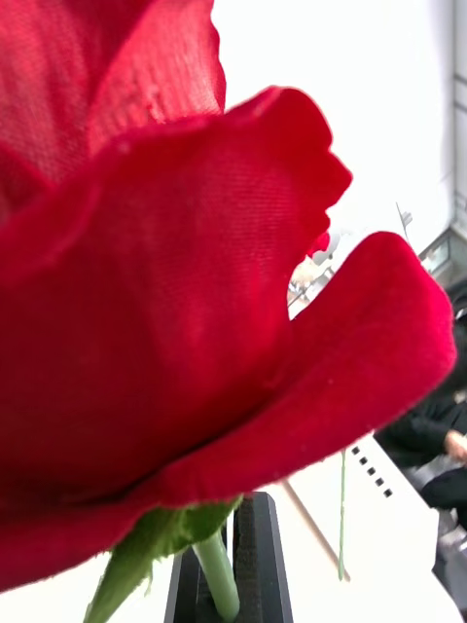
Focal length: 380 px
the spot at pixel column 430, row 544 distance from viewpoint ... 24.0 in
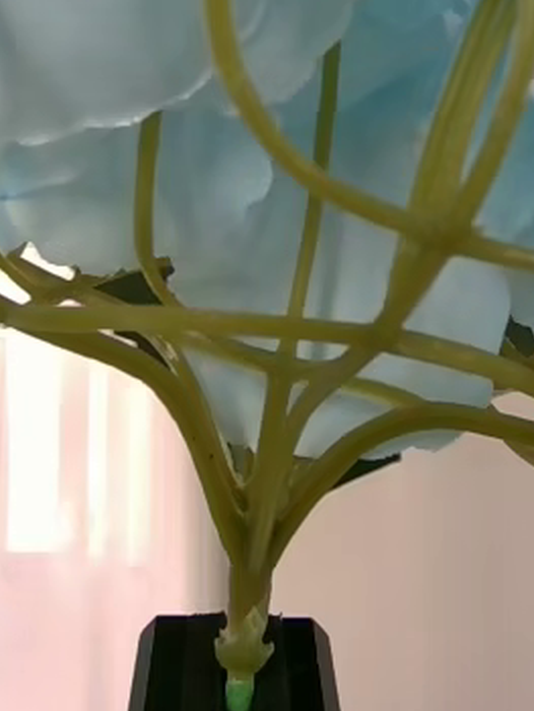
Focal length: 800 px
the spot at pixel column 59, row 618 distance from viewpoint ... 9.8 in
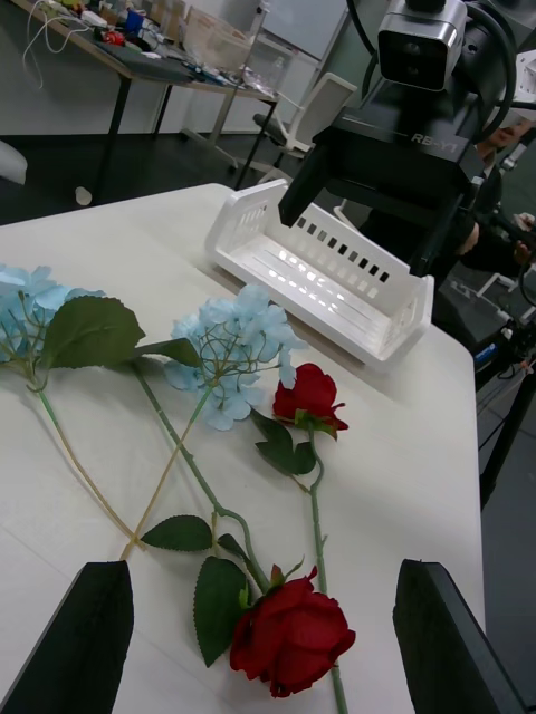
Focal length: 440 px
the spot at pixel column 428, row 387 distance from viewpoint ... 30.5 in
